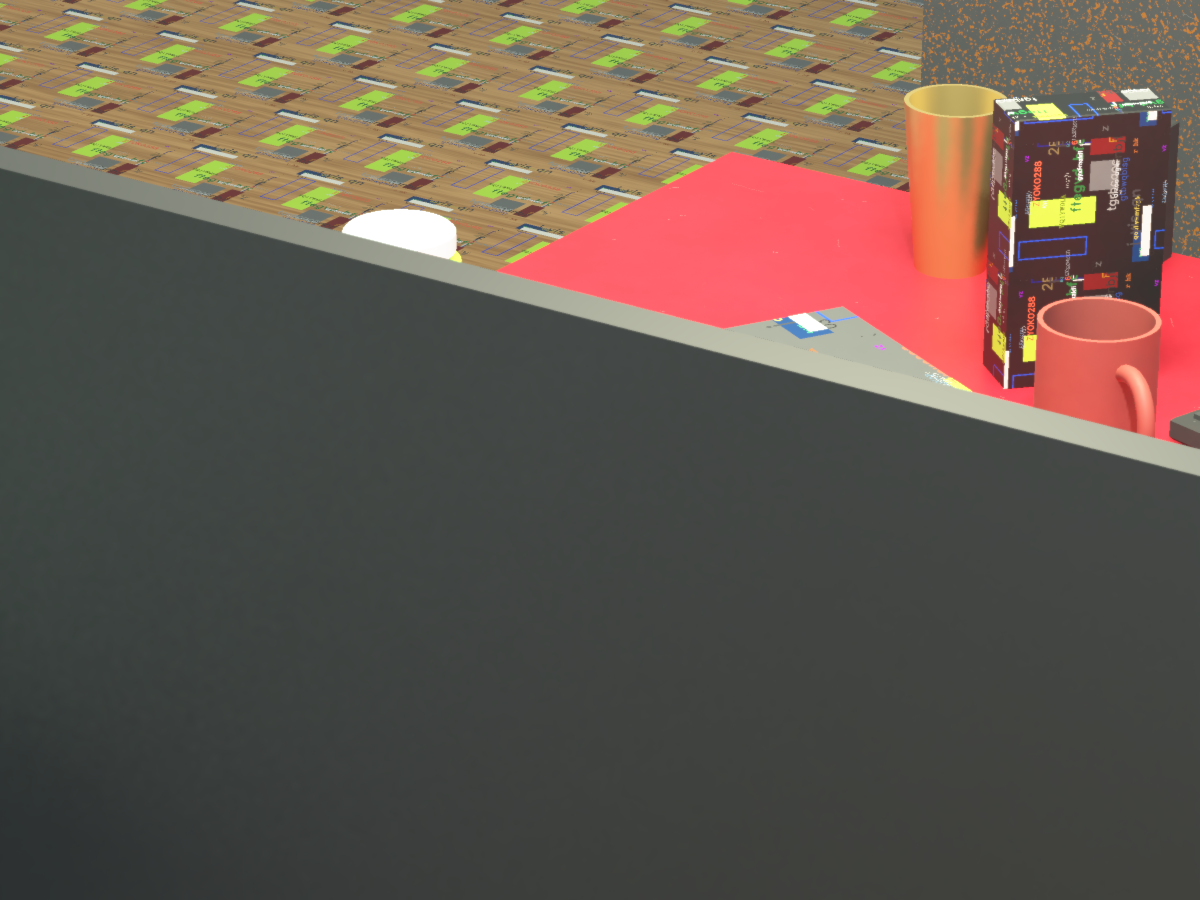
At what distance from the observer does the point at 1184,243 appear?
318.0cm

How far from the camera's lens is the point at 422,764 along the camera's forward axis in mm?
1732

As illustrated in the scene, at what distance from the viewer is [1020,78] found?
321.3 cm

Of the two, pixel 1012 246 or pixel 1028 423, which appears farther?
pixel 1012 246

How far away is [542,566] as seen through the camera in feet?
5.46

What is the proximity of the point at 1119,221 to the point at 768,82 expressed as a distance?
10.219 feet

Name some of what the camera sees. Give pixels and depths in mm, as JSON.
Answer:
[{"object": "cup", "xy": [950, 177], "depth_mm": 2788}]

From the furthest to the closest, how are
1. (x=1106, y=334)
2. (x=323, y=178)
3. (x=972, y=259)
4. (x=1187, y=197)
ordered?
1. (x=323, y=178)
2. (x=1187, y=197)
3. (x=972, y=259)
4. (x=1106, y=334)

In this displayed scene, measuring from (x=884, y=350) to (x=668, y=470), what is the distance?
42.55 inches

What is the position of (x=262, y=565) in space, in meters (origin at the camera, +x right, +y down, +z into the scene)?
(-0.131, 0.045, 1.746)

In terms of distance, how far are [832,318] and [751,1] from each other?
3.35 meters

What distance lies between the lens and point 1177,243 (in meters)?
3.18

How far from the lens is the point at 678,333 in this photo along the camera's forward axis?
5.251 feet

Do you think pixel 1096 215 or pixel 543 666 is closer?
pixel 543 666

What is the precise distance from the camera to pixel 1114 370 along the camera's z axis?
97.09 inches

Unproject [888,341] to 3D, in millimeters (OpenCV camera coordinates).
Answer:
(173, -65, 2697)

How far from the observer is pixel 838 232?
9.504 ft

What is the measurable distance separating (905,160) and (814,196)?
98.98 inches
